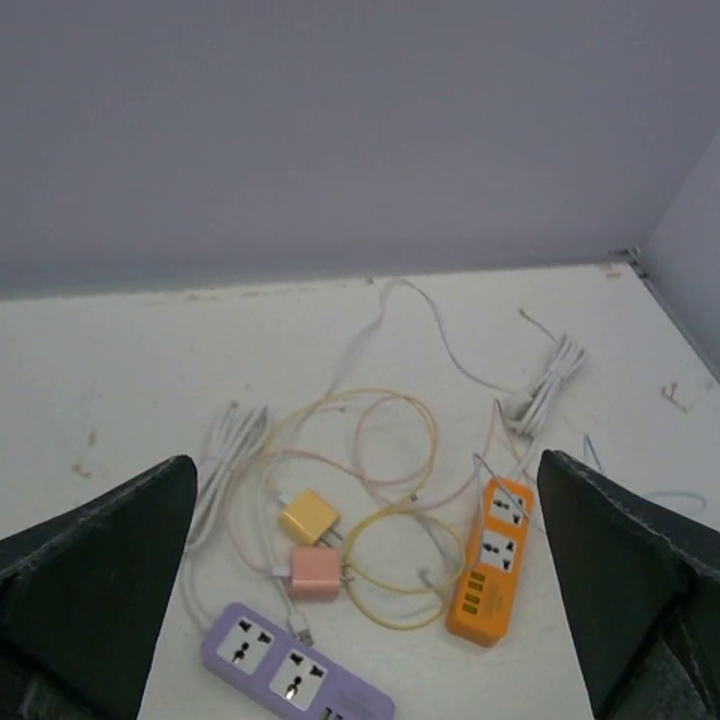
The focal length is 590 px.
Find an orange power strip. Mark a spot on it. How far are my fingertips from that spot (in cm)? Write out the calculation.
Where the fingertips would meet: pixel (368, 461), depth ≈ 14.8 cm
Orange power strip: pixel (479, 614), depth ≈ 51.1 cm
Ahead = object depth - fingertip depth = 51.1 - 14.8 = 36.3 cm
Right of the fingertips ≈ 7.7 cm
Down from the fingertips ≈ 19.4 cm
Straight-line distance = √(ahead² + right² + down²) = √(36.3² + 7.7² + 19.4²) = 41.9 cm
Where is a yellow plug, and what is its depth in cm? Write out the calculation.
Location: (306, 518)
Edge pixels: (292, 539), (327, 504)
Span in the image = √((327 - 292)² + (539 - 504)²) = 49 px
Real span ≈ 4.4 cm
Distance from the camera = focal length · real span / span in the image = 590 · 4.4 / 49 = 53.0 cm
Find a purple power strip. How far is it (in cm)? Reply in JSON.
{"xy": [252, 653], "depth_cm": 45.5}
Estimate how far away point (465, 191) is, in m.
0.780
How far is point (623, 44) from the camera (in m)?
0.678
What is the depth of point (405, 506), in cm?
59.7
